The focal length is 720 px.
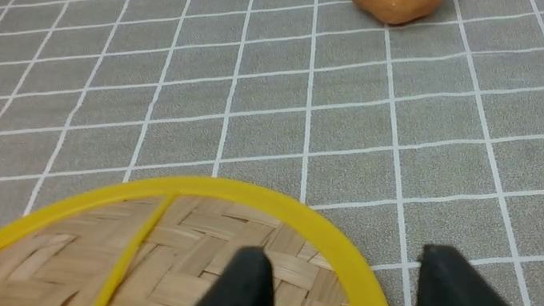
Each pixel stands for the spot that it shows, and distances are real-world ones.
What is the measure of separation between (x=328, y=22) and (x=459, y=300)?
1.207 ft

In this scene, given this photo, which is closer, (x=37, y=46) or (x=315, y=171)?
(x=315, y=171)

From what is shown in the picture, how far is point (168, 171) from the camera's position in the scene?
1.204 feet

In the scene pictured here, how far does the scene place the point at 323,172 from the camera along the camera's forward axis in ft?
1.126

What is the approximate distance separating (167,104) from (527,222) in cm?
21.0

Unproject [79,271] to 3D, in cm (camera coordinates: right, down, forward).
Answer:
(-8.0, 4.9, 31.2)

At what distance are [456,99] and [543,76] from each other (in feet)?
0.159

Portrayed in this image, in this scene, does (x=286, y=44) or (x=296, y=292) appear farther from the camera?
(x=286, y=44)

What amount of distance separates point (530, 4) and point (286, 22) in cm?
15.1

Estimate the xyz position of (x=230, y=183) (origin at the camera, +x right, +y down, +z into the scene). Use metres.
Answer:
(-0.019, 0.014, 0.334)

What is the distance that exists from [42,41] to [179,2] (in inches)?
3.74

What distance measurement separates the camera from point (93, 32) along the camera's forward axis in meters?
0.493

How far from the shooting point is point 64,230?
33.5 cm

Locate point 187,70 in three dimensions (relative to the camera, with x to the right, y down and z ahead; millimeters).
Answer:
(-50, -50, 437)

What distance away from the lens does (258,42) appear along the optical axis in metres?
0.445

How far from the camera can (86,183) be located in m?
0.373

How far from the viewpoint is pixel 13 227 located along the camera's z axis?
1.125 feet

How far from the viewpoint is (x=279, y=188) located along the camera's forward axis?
34.1cm

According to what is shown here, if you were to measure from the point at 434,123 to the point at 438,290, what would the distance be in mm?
264

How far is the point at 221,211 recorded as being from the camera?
0.321 metres
